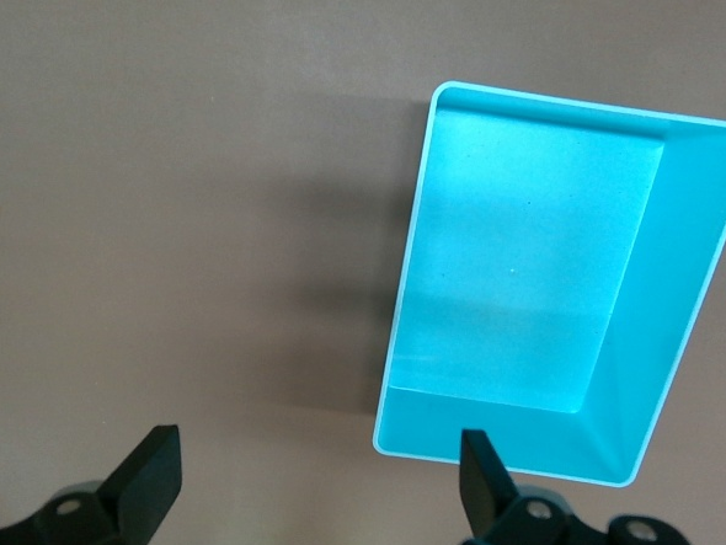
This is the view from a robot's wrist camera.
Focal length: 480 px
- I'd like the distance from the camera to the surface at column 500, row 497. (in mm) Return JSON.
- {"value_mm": 114}
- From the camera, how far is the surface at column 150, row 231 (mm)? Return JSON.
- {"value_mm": 477}
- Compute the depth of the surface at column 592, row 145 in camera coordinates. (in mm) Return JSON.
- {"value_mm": 438}
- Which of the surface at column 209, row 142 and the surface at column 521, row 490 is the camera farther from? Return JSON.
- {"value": "surface at column 521, row 490"}
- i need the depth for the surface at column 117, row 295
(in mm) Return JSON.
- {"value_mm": 499}
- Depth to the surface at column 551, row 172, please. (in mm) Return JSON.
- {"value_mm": 447}
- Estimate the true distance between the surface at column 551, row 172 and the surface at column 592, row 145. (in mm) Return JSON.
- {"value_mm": 43}
